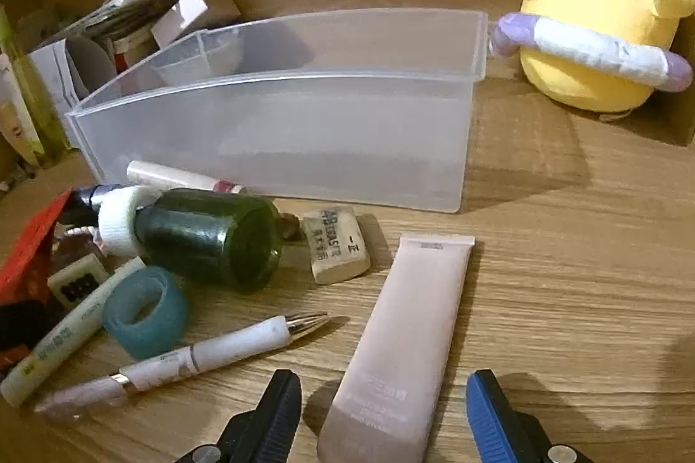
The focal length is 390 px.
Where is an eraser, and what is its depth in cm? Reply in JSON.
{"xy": [341, 244], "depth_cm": 16.6}
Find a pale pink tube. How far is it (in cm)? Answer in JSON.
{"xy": [401, 377], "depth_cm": 12.4}
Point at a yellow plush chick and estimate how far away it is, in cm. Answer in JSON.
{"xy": [597, 23], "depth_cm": 17.9}
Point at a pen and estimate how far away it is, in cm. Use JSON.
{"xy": [211, 358], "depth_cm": 13.4}
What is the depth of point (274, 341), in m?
0.14
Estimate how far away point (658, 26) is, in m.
0.16
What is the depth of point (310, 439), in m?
0.12
